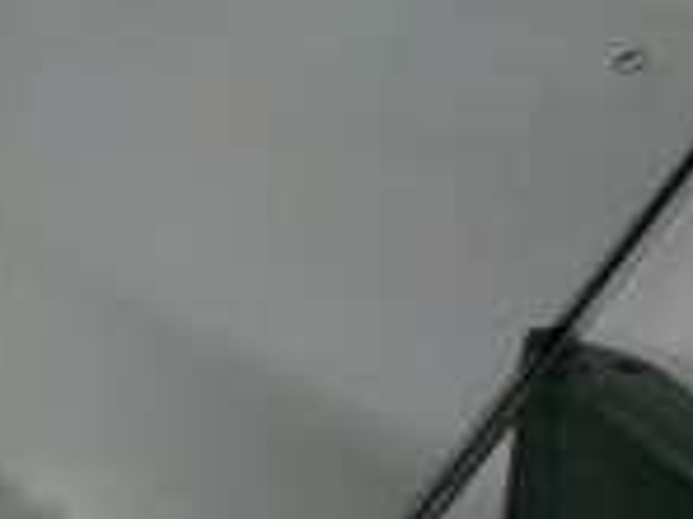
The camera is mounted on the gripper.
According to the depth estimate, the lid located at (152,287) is 14.4 cm from the camera.
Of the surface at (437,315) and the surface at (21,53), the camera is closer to the surface at (437,315).
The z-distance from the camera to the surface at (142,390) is 13.7 cm.
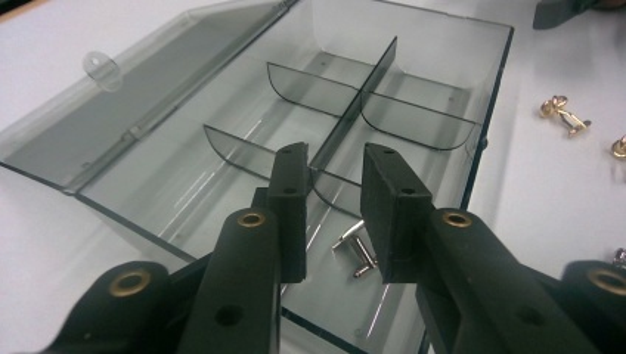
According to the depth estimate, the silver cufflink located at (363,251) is 13.8 cm from the camera.
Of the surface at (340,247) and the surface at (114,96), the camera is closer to the surface at (340,247).
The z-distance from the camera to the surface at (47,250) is 14.7 cm.
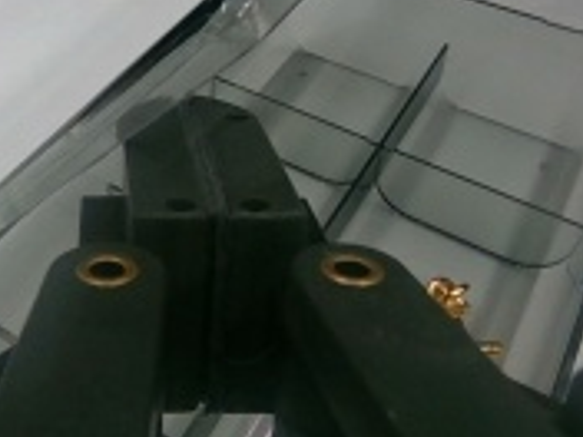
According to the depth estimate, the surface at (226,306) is 8.2 cm from the camera.
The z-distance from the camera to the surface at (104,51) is 28.4 cm.
